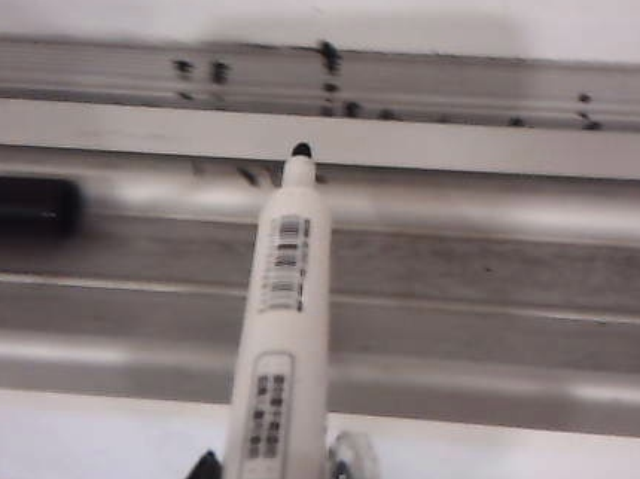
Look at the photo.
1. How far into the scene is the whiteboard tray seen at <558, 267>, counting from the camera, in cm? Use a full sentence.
The whiteboard tray seen at <558, 267> appears at a camera distance of 16.4 centimeters.
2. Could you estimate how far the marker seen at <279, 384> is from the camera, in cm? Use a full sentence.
The marker seen at <279, 384> lies at roughly 10.2 centimeters from the camera.
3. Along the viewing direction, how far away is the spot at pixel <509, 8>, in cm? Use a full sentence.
The spot at pixel <509, 8> lies at roughly 15.4 centimeters from the camera.
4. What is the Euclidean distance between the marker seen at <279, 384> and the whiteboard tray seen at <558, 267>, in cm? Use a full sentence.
The direct distance between the marker seen at <279, 384> and the whiteboard tray seen at <558, 267> works out to 9.0 centimeters.
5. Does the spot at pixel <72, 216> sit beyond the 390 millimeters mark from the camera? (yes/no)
no
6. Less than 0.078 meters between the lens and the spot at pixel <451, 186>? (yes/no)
no
